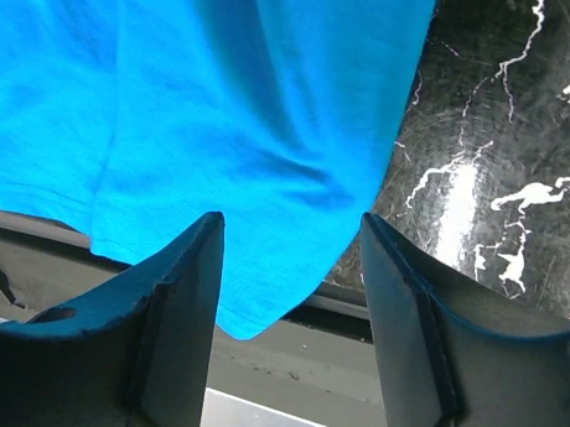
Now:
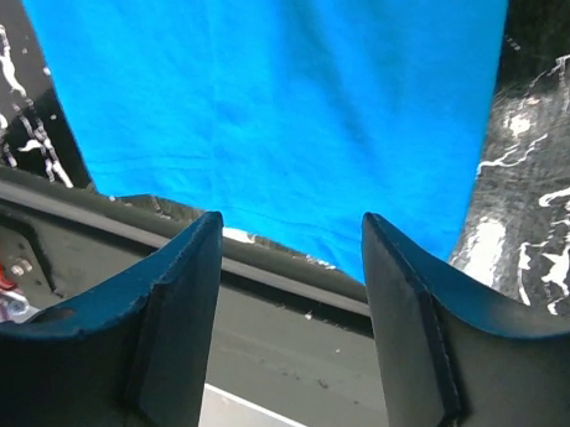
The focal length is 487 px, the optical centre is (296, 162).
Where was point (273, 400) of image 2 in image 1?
[248, 391]
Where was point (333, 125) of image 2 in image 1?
[269, 140]
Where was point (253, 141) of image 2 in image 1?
[188, 157]
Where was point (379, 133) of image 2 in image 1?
[318, 146]
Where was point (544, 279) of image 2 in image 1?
[501, 277]
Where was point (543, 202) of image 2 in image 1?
[494, 206]
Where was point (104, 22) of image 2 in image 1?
[7, 39]
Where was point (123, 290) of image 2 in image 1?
on the gripper
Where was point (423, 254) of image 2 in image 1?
on the gripper
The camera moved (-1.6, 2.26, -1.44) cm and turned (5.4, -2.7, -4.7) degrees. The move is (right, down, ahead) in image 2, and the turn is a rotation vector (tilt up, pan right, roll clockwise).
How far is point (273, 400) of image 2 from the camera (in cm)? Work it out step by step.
In image 1: (248, 391)
Lens distortion: small
Without the rotation = (248, 391) rotated by (-5.4, 2.7, 4.7) degrees = (248, 444)
Shift in y = 444 - 400 = 44 px
Pixels from centre = 444 - 162 = 282 px
Depth = (focal length * move down - pixels from centre * move ahead) / shift = (487 * 2.26 - 282 * (-1.44)) / 44 = (1100.62 - (-406.08)) / 44 = 1506.7 / 44 = 34.2 cm
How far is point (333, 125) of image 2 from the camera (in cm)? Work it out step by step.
In image 1: (269, 140)
Lens distortion: small
Without the rotation = (269, 140) rotated by (-5.4, 2.7, 4.7) degrees = (292, 185)
Shift in y = 185 - 125 = 60 px
Pixels from centre = 185 - 162 = 23 px
Depth = (focal length * move down - pixels from centre * move ahead) / shift = (487 * 2.26 - 23 * (-1.44)) / 60 = (1100.62 - (-33.12)) / 60 = 1133.74 / 60 = 18.9 cm
